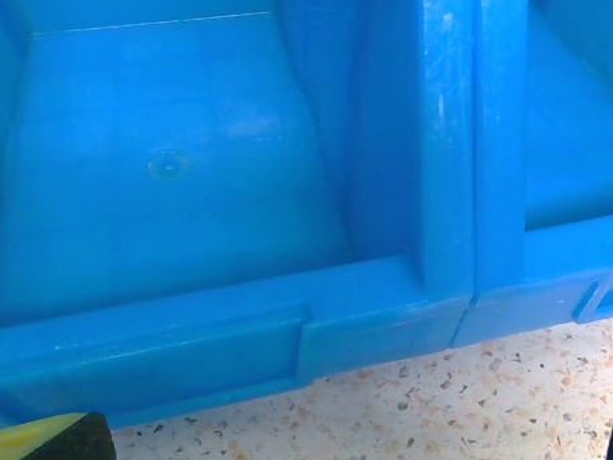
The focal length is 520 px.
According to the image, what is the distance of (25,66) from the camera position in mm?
266

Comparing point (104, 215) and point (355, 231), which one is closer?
point (355, 231)

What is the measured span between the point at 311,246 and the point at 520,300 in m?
0.086

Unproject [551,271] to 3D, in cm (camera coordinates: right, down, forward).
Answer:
(6.2, 1.0, 12.6)

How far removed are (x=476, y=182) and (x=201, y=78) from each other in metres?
0.182

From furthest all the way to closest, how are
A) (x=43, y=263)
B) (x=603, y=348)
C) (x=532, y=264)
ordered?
(x=43, y=263) → (x=603, y=348) → (x=532, y=264)

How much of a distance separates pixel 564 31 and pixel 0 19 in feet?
0.917

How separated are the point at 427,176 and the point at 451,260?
0.075ft

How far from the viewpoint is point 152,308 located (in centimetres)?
11.9

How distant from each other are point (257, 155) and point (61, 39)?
134 millimetres

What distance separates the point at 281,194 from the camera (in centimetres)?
21.1

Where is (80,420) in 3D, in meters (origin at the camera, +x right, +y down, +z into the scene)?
(-0.037, 0.031, 0.087)

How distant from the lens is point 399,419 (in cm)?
15.6

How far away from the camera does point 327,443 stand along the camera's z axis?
0.152m

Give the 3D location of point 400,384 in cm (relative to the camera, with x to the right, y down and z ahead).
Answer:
(3.0, 5.0, 16.3)

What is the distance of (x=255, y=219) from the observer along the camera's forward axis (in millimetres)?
204

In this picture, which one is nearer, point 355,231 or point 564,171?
point 355,231

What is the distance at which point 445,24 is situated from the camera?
0.098 metres

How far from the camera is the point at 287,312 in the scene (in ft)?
0.396

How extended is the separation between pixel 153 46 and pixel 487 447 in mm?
244

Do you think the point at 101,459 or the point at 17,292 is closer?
the point at 101,459

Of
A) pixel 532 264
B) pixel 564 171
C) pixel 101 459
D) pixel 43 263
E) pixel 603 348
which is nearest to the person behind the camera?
pixel 101 459

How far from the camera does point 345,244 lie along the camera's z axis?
19.5 cm
